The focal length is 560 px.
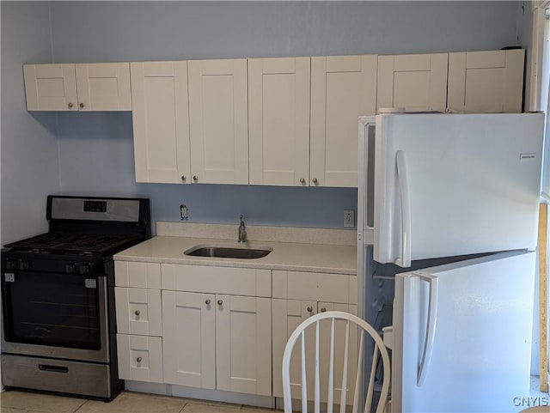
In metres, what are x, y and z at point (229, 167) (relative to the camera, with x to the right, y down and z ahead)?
(-0.27, -0.23, 3.28)

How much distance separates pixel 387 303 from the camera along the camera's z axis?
10.5ft

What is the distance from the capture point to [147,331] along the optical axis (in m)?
3.26

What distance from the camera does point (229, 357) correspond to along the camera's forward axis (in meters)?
3.17

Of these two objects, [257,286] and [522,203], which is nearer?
[522,203]

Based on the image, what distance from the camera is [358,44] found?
3307 mm

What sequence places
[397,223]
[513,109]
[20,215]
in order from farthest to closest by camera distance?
[20,215] → [513,109] → [397,223]

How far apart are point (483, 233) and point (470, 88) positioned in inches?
44.2

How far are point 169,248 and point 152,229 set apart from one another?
1.43 ft

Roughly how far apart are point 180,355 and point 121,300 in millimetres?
476

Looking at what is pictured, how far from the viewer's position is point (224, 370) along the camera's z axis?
3184mm

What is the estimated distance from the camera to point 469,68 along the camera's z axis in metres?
2.88

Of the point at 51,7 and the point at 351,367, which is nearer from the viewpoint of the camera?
the point at 351,367

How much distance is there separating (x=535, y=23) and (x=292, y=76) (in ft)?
4.04

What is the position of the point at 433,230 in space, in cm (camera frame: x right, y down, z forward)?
(56, 9, 198)

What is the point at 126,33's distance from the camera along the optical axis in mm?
3625

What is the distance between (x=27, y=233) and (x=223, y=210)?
1272mm

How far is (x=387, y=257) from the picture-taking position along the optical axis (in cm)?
198

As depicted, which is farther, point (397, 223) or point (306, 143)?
point (306, 143)

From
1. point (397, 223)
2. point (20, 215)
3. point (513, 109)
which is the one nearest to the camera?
point (397, 223)

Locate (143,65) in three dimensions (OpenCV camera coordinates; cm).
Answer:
(-77, -83, 329)

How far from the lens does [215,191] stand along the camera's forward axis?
3658 millimetres

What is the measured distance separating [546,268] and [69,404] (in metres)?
2.68
